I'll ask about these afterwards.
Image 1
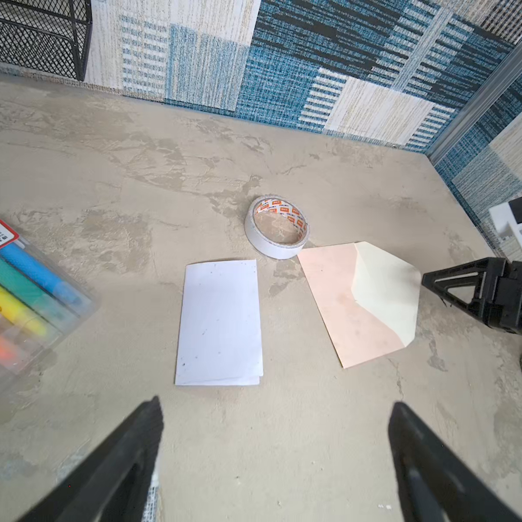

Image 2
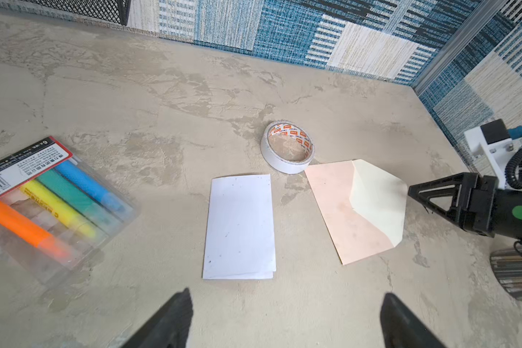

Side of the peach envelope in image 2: right.
